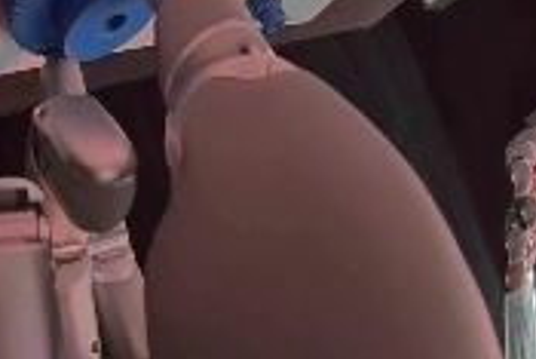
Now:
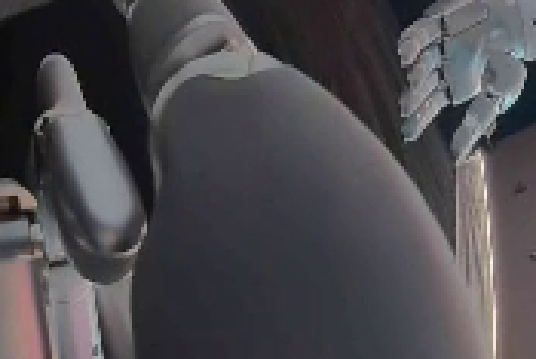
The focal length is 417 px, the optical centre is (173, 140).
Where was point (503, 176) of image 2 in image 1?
out of view
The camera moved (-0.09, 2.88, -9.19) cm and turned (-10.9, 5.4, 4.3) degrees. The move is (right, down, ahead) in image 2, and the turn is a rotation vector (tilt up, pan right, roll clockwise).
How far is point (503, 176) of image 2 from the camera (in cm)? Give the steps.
In image 1: out of view, so can't triangulate
Depth ≈ 226.0 cm
